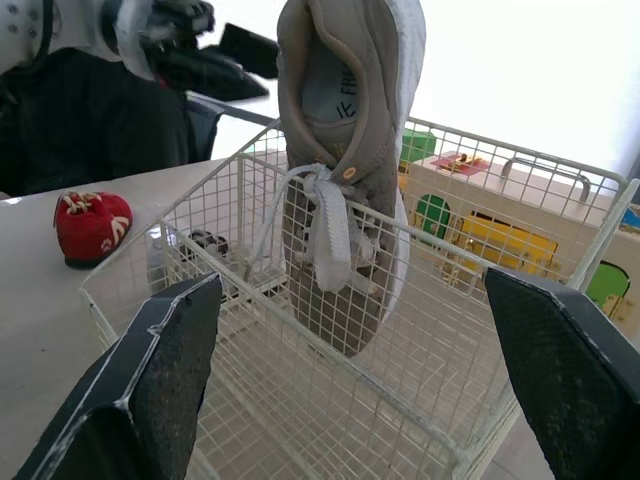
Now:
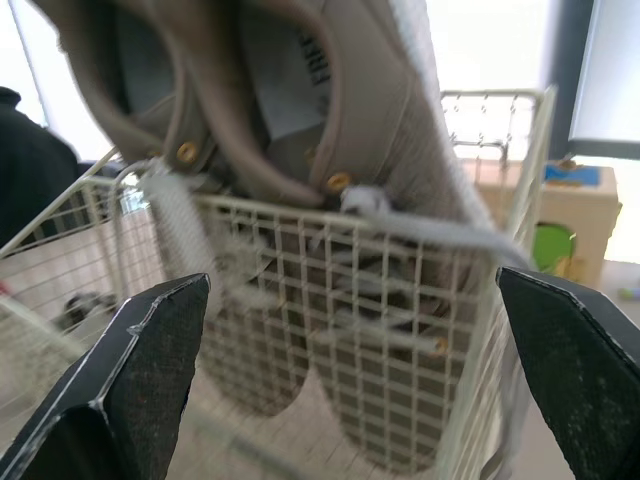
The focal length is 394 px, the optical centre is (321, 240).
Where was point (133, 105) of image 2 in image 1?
[307, 118]
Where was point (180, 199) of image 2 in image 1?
[336, 201]
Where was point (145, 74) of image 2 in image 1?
[323, 98]
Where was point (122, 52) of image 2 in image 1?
[311, 80]
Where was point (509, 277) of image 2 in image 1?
on the gripper
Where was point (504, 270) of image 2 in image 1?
on the gripper
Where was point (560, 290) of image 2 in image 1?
on the gripper
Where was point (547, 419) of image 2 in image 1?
on the gripper
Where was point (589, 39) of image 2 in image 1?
out of view
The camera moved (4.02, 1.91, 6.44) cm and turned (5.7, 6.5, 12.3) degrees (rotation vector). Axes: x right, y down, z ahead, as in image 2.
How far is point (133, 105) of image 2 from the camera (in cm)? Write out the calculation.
Same point in image 1: (307, 118)
Lens distortion: small
Without the rotation = (307, 118) rotated by (-5.7, -6.5, -12.3) degrees = (242, 169)
Shift in x = 242 - 133 = 109 px
Pixels from centre = 242 - 321 = -79 px
Depth = (focal length * move right - pixels from centre * move ahead) / shift = (394 * 4.02 - (-79) * 6.44) / 109 = (1583.88 - (-508.76)) / 109 = 2092.64 / 109 = 19.2 cm
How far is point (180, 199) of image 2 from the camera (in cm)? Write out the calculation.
Same point in image 1: (336, 201)
Lens distortion: small
Without the rotation = (336, 201) rotated by (-5.7, -6.5, -12.3) degrees = (287, 243)
Shift in x = 287 - 180 = 107 px
Pixels from centre = 287 - 321 = -34 px
Depth = (focal length * move right - pixels from centre * move ahead) / shift = (394 * 4.02 - (-34) * 6.44) / 107 = (1583.88 - (-218.96)) / 107 = 1802.84 / 107 = 16.8 cm
